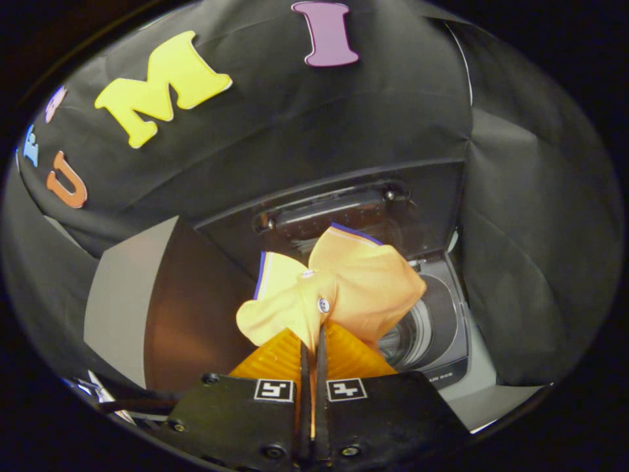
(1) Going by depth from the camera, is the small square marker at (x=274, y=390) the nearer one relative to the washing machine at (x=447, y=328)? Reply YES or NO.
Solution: YES
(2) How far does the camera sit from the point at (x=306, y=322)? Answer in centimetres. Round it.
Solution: It's roughly 12 centimetres from the lens.
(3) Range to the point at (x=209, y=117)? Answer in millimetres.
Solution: About 414 millimetres from the camera.
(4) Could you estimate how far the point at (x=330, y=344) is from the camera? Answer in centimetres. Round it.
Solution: The point at (x=330, y=344) sits about 11 centimetres away.
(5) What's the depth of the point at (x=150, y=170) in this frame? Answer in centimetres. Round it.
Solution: The point at (x=150, y=170) sits about 49 centimetres away.
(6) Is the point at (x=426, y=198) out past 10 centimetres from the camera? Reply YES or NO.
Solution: YES
